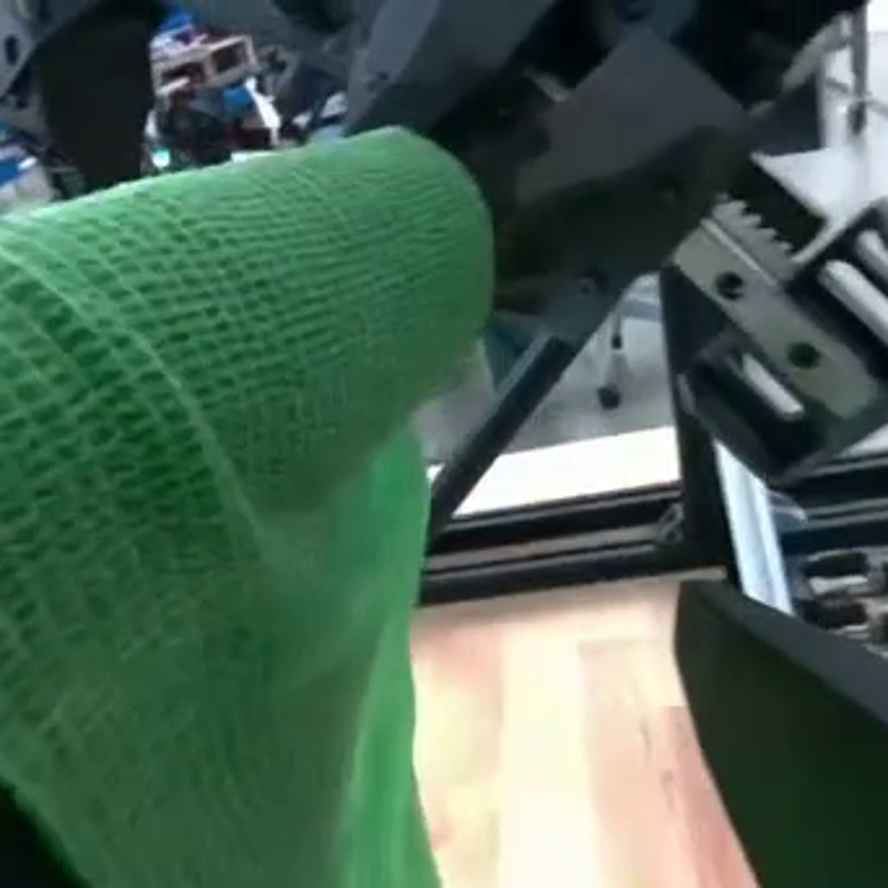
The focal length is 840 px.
What's the fingertip-to-target distance if the target is the green roll? Use mm.
67
